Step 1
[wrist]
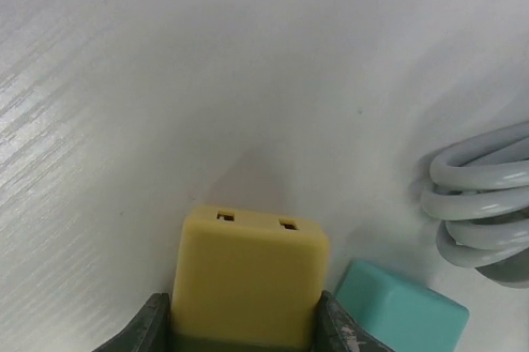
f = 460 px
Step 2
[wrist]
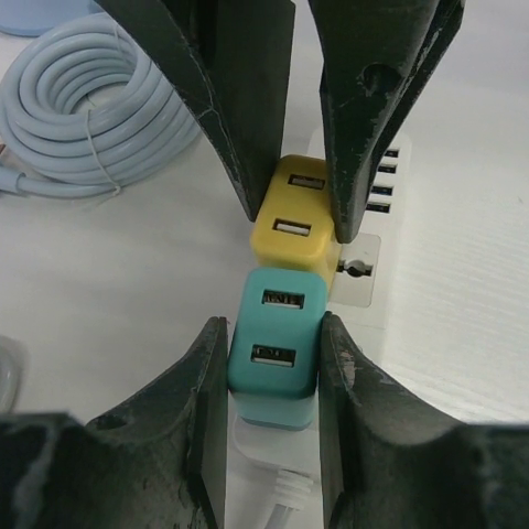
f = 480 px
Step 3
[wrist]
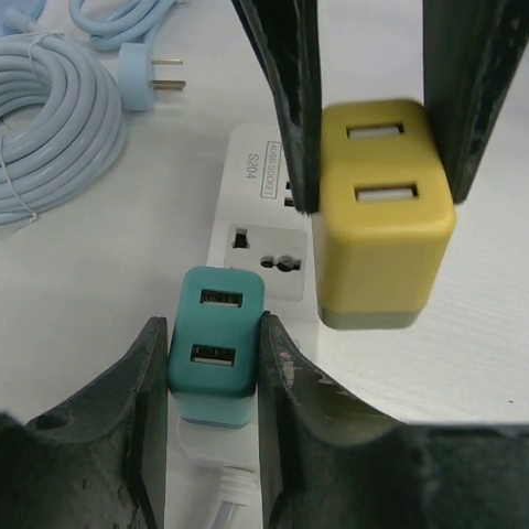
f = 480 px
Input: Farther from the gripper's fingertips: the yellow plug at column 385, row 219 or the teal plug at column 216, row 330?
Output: the yellow plug
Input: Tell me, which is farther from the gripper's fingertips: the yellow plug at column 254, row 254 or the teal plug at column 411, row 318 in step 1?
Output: the teal plug
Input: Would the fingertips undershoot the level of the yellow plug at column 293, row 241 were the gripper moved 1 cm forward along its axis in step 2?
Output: yes
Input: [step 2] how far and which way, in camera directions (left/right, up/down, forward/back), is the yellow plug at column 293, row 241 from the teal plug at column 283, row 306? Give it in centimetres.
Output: right 0.3 cm, then up 1.9 cm, then forward 1.1 cm
